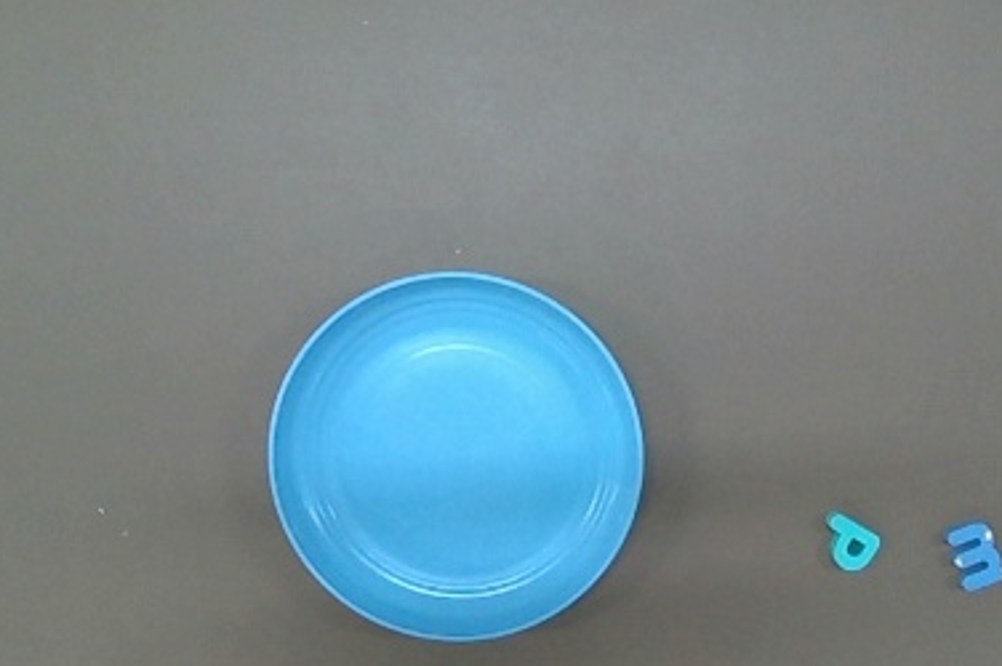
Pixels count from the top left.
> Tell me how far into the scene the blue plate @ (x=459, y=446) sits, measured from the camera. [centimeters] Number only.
56.4
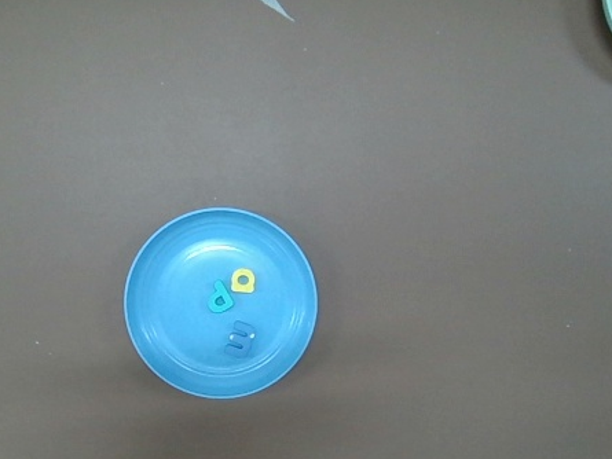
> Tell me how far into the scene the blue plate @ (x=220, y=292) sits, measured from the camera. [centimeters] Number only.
56.1
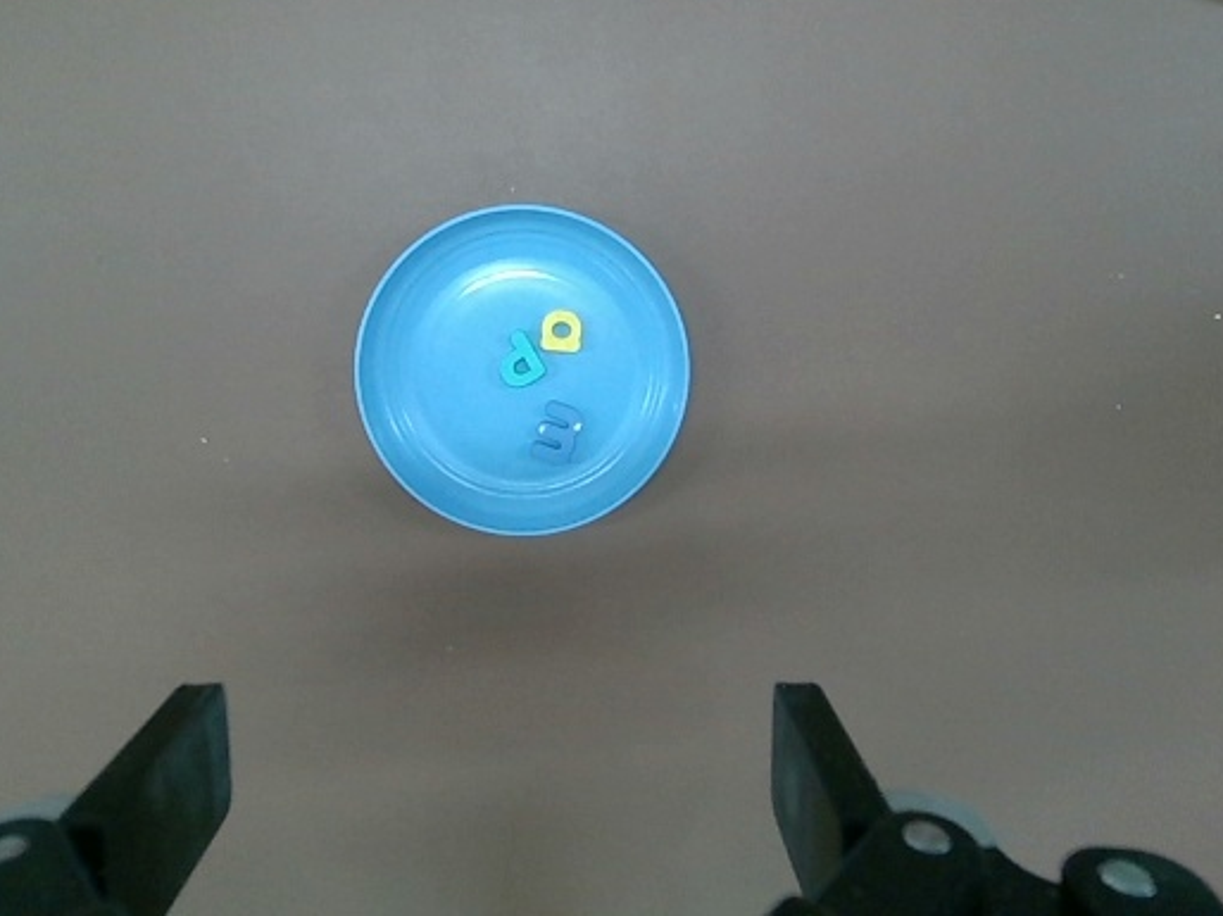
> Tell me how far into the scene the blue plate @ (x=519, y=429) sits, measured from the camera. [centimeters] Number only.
56.8
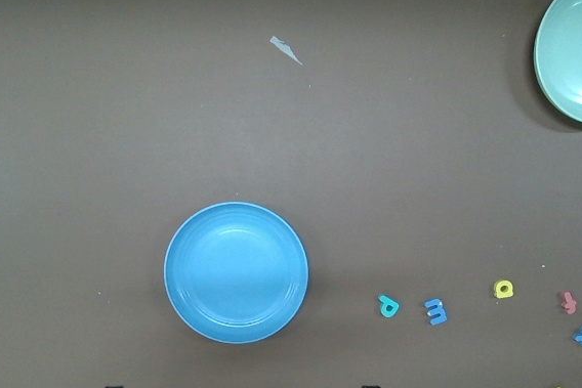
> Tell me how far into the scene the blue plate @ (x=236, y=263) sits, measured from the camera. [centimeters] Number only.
56.3
